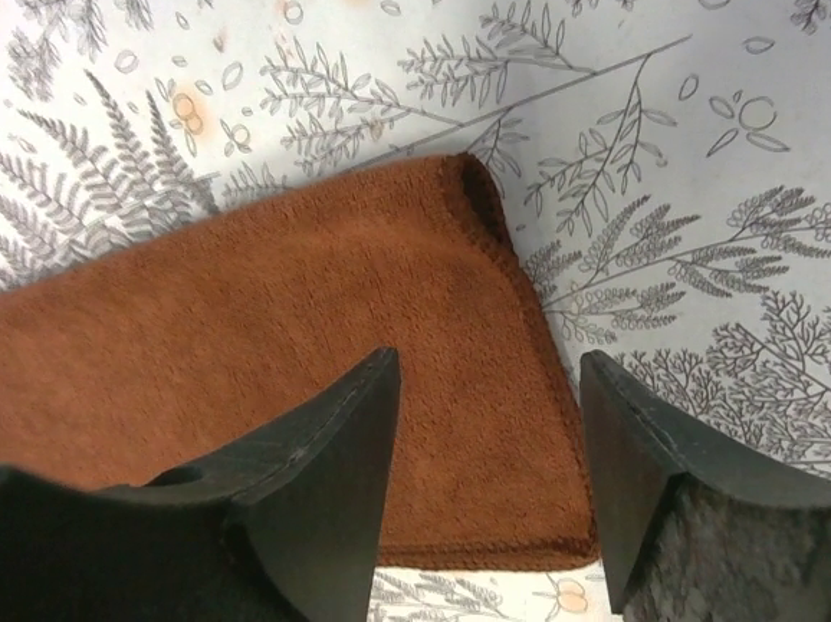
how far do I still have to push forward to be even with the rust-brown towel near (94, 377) about 2.3 inches
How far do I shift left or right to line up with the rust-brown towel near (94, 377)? left: 6.8 inches
